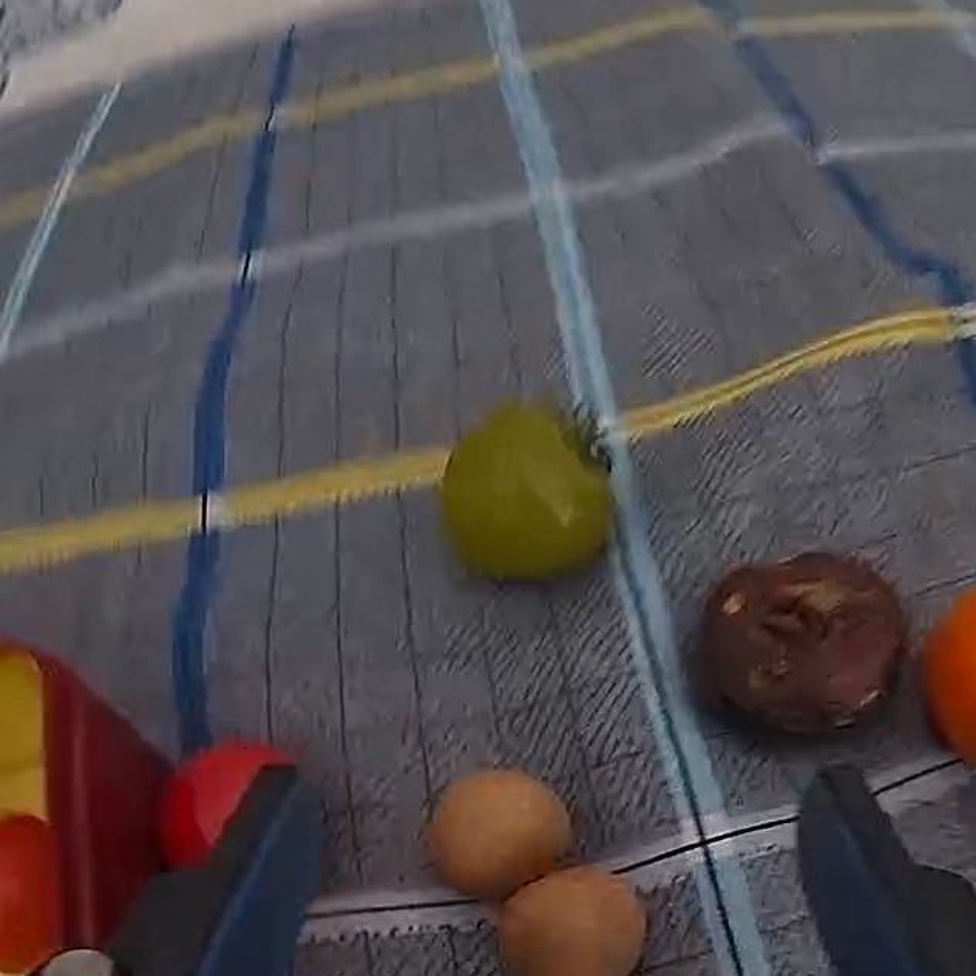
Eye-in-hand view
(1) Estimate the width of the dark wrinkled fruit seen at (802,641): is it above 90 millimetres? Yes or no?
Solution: No
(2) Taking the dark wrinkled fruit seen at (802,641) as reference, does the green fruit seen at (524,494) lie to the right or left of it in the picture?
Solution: Left
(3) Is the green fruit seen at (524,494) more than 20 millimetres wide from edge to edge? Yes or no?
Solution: Yes
